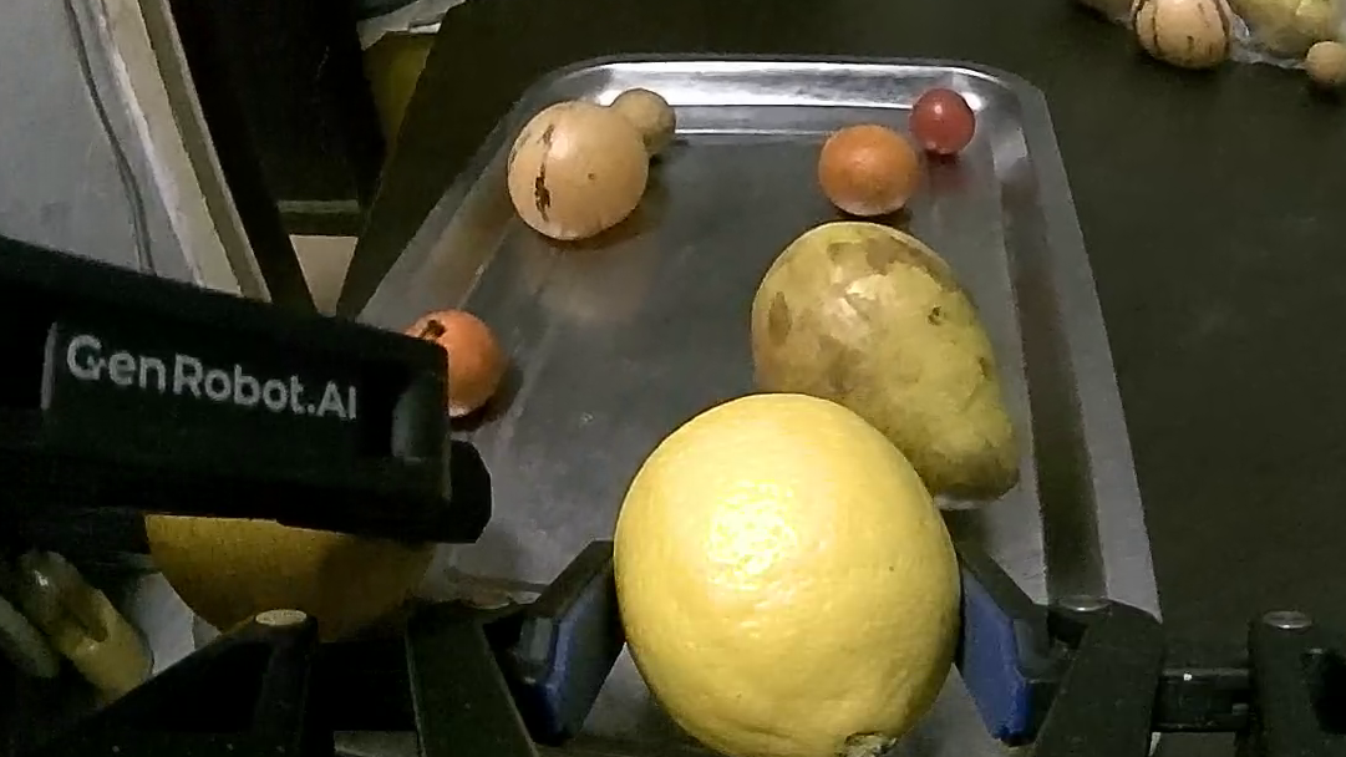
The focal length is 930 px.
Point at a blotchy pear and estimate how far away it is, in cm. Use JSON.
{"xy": [882, 354], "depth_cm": 19.1}
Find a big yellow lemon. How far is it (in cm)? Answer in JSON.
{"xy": [788, 584], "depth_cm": 11.1}
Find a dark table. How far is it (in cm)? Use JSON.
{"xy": [1336, 329], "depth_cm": 26.1}
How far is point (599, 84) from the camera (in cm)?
37.7
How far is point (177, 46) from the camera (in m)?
0.731
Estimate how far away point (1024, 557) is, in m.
0.203
